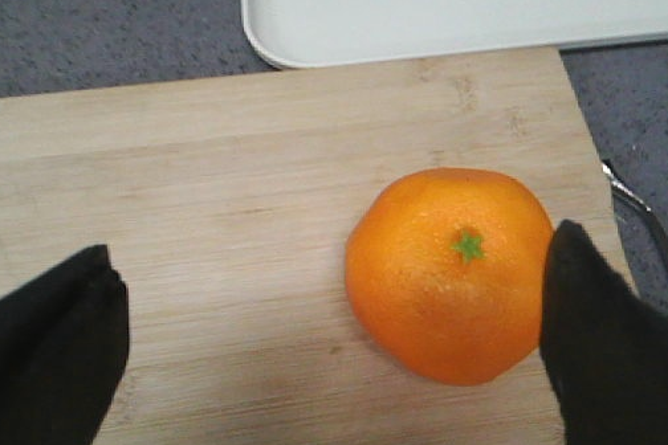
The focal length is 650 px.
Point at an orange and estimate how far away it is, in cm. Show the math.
Location: (447, 250)
Opposite edges: (431, 377), (458, 168)
Size in the image = sqrt((458 - 431)^2 + (377 - 168)^2) = 211 px
True size ≈ 7.0 cm
Depth = focal length * true size / size in the image = 650 * 7.0 / 211 = 21.6 cm
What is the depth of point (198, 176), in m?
0.276
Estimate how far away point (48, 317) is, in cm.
8.2
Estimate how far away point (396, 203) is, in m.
0.216
